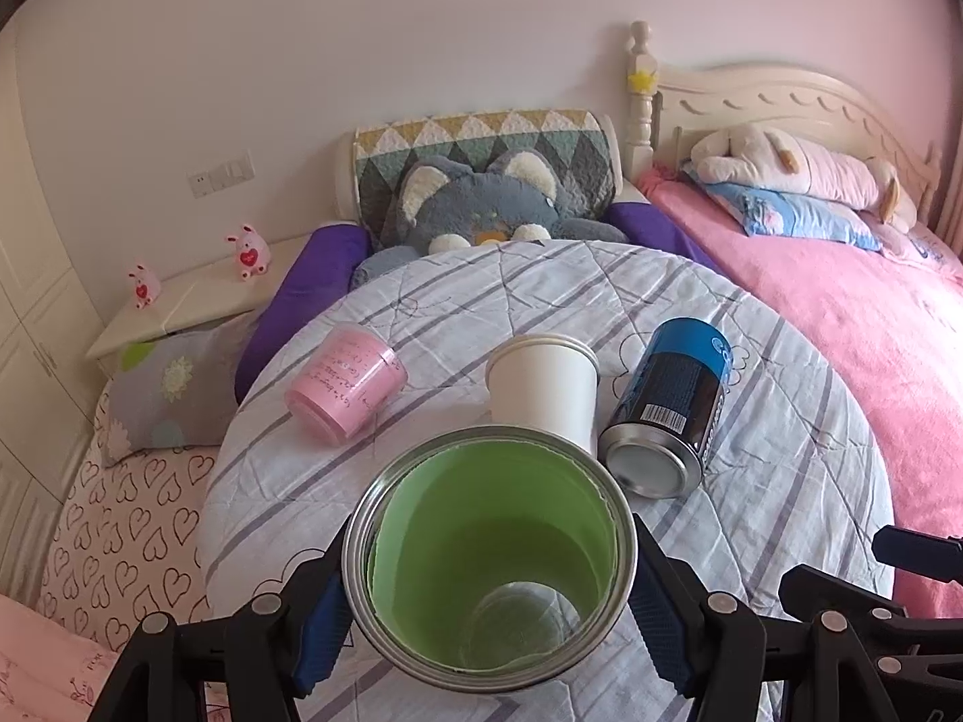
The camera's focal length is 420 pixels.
**A mislabeled point sits on the white paper cup near 539,377 although it was supposed to mark the pink cup near 355,371. Is the mistake an offset to the left or right?
[A] right
[B] left**
A

**If the arm drove the camera straight at either of the pink cup near 355,371 or the grey plush toy at the same speed, which would leave more time to stop before impact?
[A] the pink cup
[B] the grey plush toy**
B

**Would pushing the pink cup near 355,371 to the left, as seen from the camera, move it toward the white paper cup near 539,377?
[A] no
[B] yes**
A

